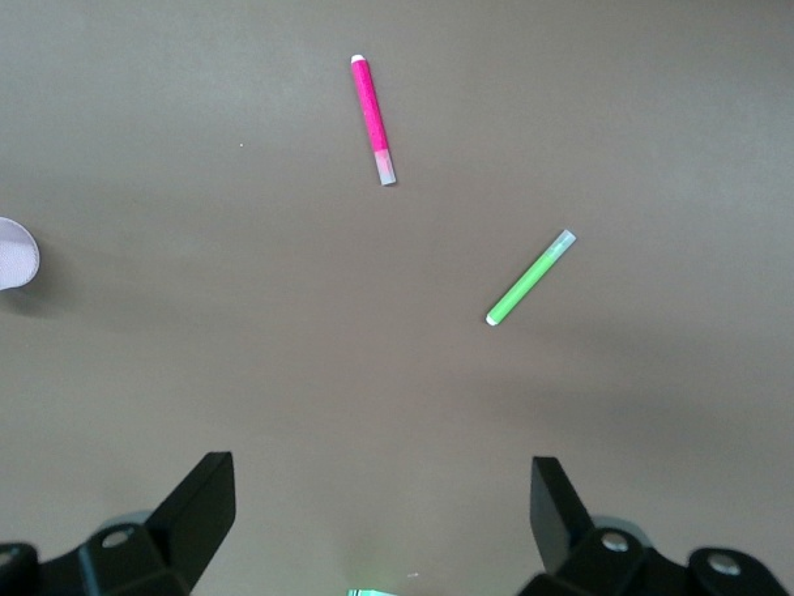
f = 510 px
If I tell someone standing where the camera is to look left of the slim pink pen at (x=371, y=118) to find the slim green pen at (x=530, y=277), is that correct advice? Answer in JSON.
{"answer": "no"}
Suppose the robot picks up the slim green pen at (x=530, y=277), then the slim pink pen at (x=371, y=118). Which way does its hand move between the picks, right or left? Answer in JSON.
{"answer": "left"}
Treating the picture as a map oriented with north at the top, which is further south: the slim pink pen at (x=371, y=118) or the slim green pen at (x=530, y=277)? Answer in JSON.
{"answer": "the slim green pen"}
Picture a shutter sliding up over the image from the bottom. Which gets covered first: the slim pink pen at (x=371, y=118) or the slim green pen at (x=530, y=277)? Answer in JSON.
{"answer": "the slim green pen"}
